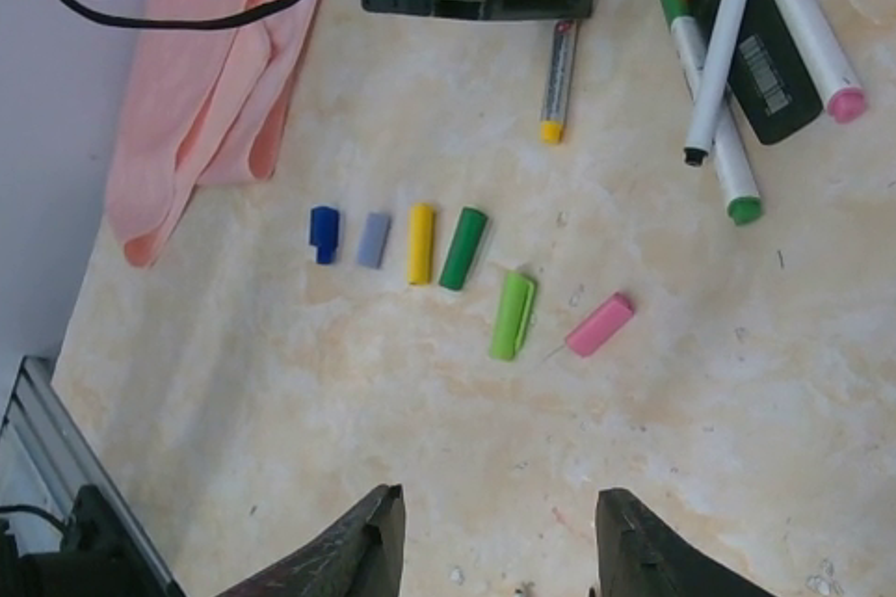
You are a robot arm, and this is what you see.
end effector to the yellow cap @ (549, 131) axial (cm) = 23.0
end effector approach distance the green cap @ (467, 235) (cm) = 21.3
fingertip distance (the pink cap @ (606, 318)) (cm) = 17.3
the green cap @ (467, 235) left/right of gripper = left
